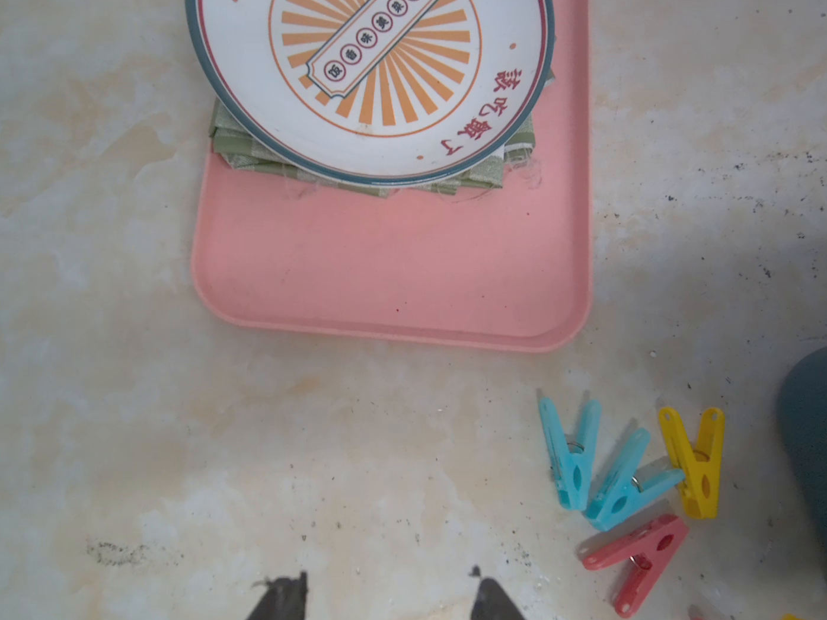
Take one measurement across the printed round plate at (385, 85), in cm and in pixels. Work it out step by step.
Actual size ≈ 17.3 cm
Edges: (214, 87), (541, 87)
Size in pixels = 541 - 214 = 327 px
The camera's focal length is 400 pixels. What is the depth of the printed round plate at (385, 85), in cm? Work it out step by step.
Depth = focal length · actual size / size in pixels = 400 · 17.3 / 327 = 21.2 cm
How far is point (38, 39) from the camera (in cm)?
24.1
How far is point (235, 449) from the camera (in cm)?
20.9
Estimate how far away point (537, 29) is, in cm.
22.4
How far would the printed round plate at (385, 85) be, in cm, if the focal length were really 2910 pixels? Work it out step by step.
Depth = focal length · actual size / size in pixels = 2910 · 17.3 / 327 = 154.0 cm
